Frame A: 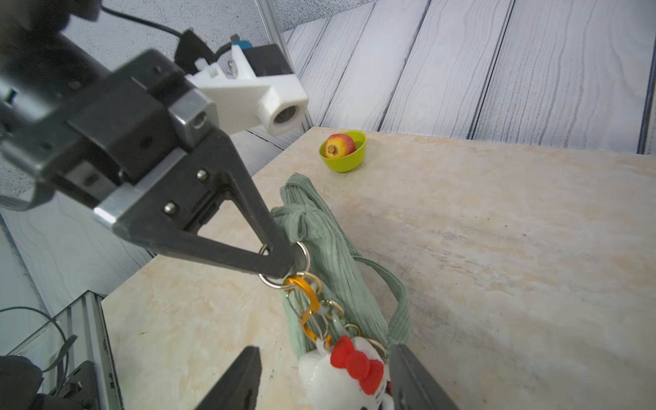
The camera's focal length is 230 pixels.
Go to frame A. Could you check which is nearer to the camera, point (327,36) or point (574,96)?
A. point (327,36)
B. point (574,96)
B

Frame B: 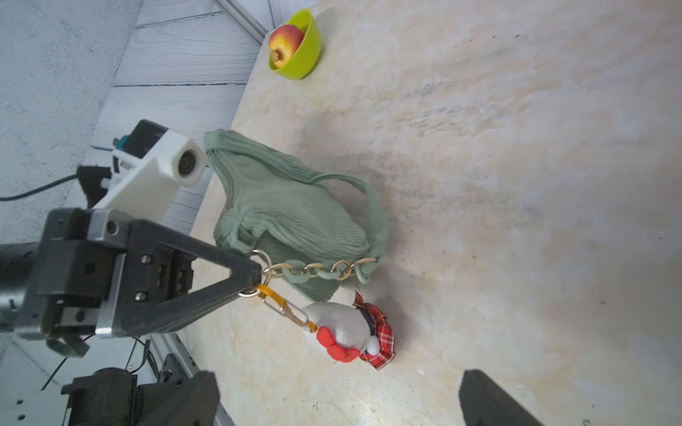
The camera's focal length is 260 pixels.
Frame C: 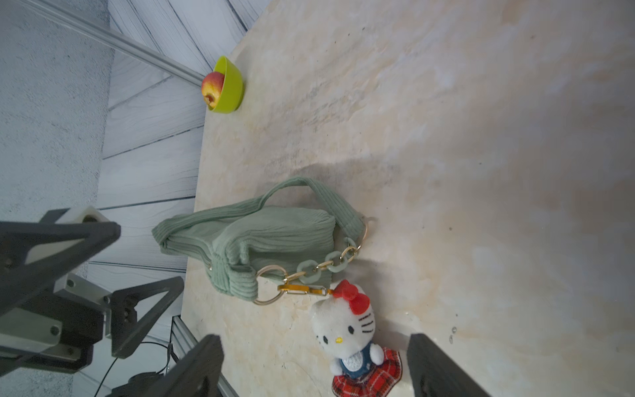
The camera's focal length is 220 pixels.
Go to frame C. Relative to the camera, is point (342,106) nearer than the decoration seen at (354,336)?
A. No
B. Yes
A

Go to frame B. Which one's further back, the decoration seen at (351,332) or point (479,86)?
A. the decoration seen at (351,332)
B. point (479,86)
B

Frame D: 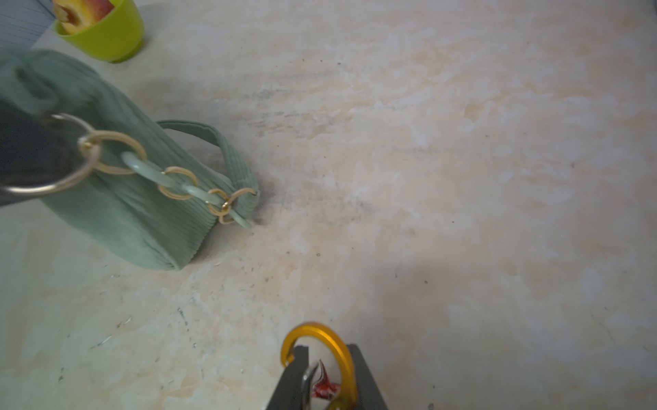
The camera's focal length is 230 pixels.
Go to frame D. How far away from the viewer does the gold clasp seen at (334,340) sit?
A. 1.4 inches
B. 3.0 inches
B

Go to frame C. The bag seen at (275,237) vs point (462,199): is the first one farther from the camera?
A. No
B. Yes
B

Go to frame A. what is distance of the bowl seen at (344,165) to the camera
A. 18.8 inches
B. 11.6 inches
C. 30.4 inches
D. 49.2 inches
A

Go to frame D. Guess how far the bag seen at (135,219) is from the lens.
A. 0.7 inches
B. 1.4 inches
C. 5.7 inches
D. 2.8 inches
C

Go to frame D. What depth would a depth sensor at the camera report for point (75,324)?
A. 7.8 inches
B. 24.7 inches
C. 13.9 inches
A

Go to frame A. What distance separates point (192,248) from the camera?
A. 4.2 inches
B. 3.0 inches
A

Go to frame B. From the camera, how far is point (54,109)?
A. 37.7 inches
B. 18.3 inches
B

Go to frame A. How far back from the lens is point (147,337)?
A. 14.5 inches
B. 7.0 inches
A

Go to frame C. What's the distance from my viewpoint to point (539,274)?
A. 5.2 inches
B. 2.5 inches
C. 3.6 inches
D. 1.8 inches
A

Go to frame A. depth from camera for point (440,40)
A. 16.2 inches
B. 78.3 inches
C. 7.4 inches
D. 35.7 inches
A

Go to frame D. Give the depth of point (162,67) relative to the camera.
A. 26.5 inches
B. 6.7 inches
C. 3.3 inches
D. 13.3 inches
D

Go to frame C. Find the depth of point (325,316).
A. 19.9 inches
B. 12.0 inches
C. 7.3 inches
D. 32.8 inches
C

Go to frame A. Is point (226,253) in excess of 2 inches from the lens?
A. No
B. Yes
B

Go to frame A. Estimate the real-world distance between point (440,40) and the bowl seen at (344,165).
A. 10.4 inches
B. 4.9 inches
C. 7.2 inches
A

